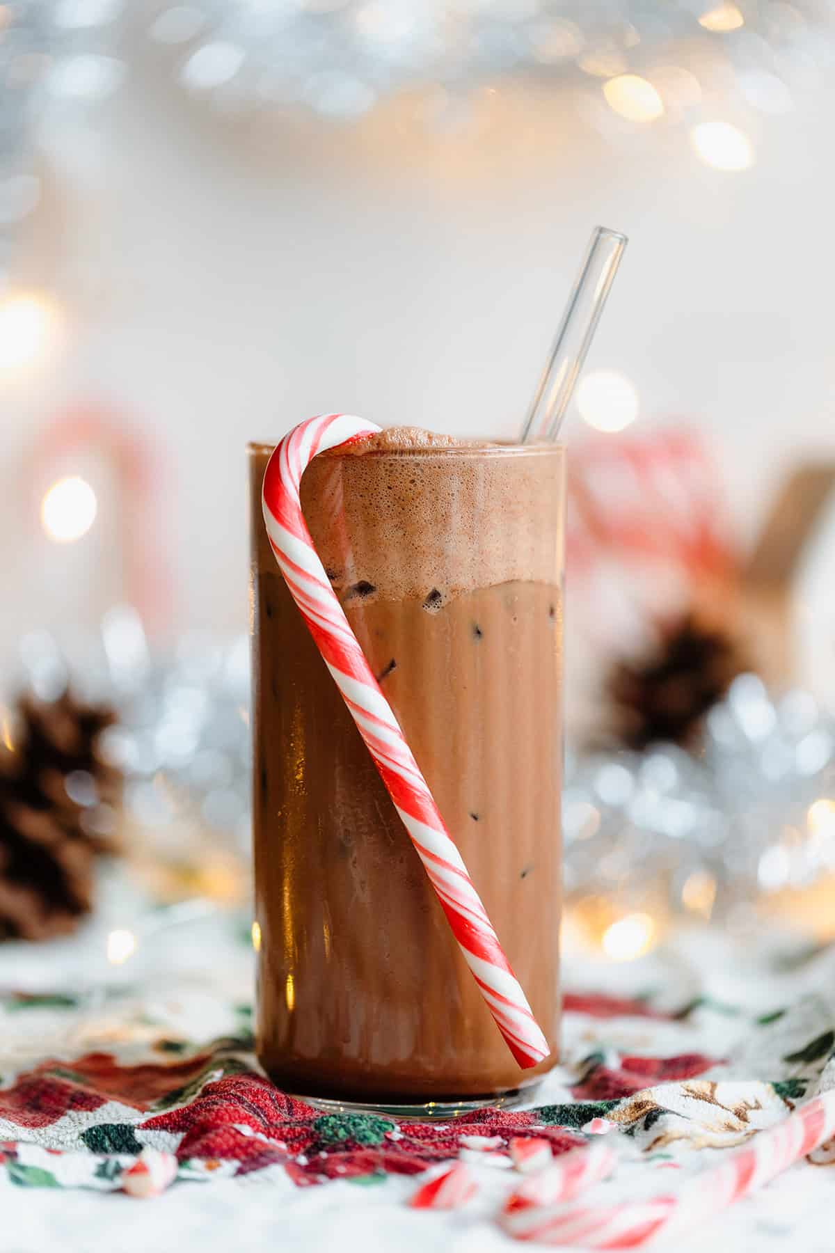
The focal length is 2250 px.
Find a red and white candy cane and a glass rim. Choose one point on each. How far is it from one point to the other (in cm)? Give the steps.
Red and white candy cane: at (388, 729), depth ≈ 45.6 cm
Glass rim: at (440, 450), depth ≈ 46.0 cm
Offset across the image ≈ 5.8 cm
Depth offset = 46.0 − 45.6 = 0.4 cm
Distance = √(offset across the image² + depth offset²) = √(5.8² + 0.4²) = 5.8 cm
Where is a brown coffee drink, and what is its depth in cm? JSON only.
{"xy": [470, 741], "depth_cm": 46.9}
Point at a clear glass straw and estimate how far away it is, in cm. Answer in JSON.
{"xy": [573, 335], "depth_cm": 49.0}
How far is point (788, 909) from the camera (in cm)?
64.9
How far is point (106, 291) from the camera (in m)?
0.808
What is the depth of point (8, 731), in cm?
66.2
